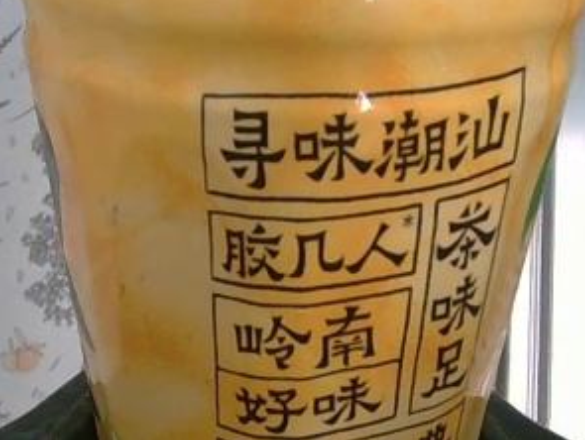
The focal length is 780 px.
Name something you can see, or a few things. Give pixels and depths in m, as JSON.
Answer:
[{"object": "label", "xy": [334, 373], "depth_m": 0.075}]

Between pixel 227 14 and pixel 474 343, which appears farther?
pixel 474 343

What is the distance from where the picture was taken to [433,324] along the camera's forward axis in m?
0.08

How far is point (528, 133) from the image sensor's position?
74mm

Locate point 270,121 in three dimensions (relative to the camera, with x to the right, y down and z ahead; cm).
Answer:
(-0.2, -0.8, 6.4)

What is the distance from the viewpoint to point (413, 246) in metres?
0.07

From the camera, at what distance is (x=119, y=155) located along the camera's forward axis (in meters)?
0.07

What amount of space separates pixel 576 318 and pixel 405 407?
0.30 m

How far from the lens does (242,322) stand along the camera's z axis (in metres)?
0.07

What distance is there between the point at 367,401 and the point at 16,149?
0.35m

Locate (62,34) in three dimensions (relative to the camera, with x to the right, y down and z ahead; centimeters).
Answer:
(-2.1, -1.6, 7.0)

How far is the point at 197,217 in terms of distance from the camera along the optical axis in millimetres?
69

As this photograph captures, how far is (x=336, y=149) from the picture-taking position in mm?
65

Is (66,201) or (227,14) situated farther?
(66,201)

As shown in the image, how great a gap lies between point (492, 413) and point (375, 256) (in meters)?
0.05

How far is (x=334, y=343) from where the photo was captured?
73 millimetres

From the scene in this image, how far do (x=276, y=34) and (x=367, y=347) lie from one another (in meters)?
0.03
